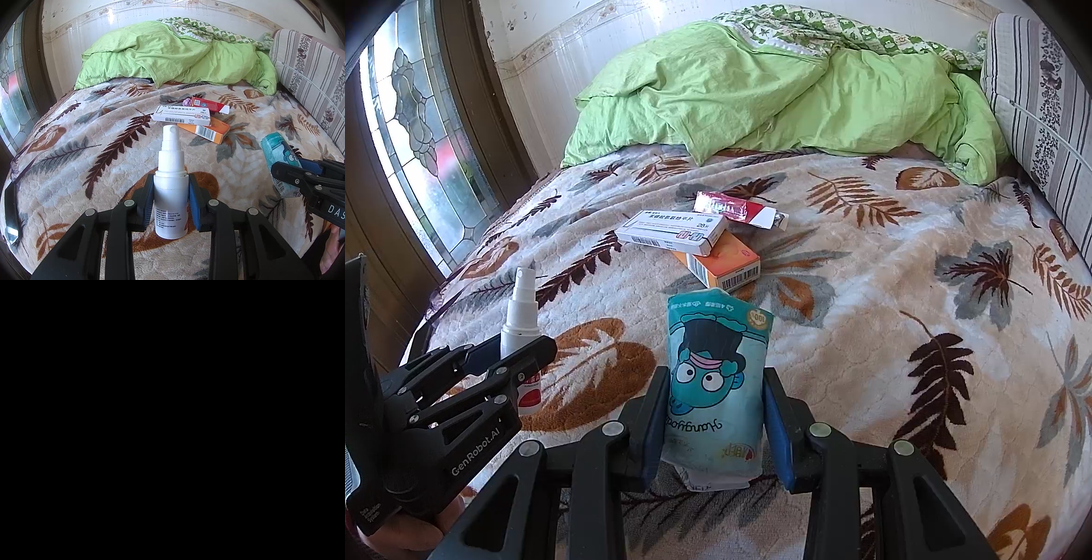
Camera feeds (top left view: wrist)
> I need the actual distance from the leaf-patterned blanket at (86, 134) to the crumpled green duvet at (172, 56), not the on-screen one.
Just about 17 inches.
> Which object has the greater depth, the white spray bottle at (169, 193) or the leaf-patterned blanket at (86, 134)?
The leaf-patterned blanket is further.
> Let's figure out how wide the white spray bottle at (169, 193) is.
1 inch, roughly.
> Guess how far the white medicine box at (183, 115) is from the lens.
About 10 inches.
> Let me know the depth of the orange box at (207, 129).
It's about 10 inches away.
> Say which is more distant from the camera: the red box at (208, 104) or the crumpled green duvet at (172, 56).
The crumpled green duvet, by depth.
